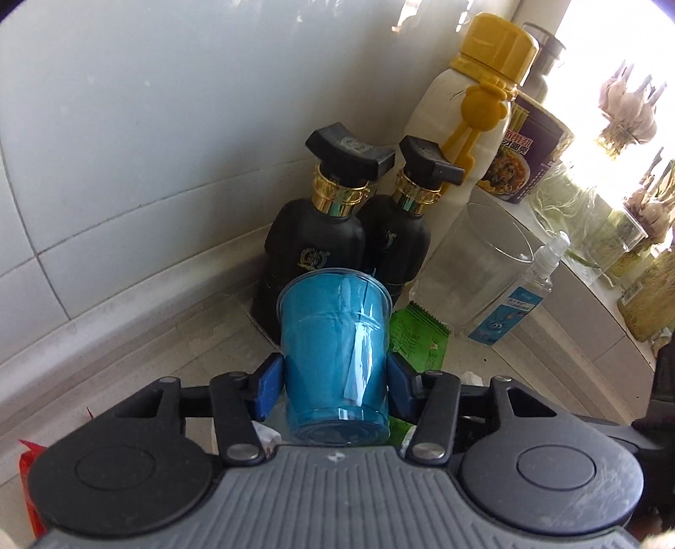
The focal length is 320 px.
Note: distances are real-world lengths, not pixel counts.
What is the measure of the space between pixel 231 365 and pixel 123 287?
9.4 cm

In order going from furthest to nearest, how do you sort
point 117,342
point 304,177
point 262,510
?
point 304,177, point 117,342, point 262,510

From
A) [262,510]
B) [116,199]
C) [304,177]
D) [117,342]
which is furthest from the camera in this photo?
[304,177]

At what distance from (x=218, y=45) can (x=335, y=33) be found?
7.2 centimetres

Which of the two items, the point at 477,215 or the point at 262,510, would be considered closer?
the point at 262,510

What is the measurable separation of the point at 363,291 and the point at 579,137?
0.977ft

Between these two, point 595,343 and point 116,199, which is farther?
point 595,343

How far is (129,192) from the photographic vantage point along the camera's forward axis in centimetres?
11.7

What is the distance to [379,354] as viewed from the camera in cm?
13.4

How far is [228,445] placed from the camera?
0.061 metres

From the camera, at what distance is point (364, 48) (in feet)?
0.504

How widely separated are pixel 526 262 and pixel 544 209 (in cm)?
10.6

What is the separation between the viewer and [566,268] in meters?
0.239

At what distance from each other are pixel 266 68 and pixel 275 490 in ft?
0.541

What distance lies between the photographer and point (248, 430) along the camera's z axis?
0.067 meters

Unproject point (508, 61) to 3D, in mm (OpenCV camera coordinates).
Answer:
(113, -145, 138)

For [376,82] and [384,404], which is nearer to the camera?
[384,404]

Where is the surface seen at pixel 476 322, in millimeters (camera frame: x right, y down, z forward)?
(136, 35, 274)

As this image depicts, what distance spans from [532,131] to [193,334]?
0.329m

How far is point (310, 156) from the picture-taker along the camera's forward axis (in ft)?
0.658

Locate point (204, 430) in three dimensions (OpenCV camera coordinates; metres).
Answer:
(-0.081, 0.090, 0.167)

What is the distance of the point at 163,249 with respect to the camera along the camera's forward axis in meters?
0.158

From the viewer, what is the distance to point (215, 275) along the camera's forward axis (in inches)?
7.50
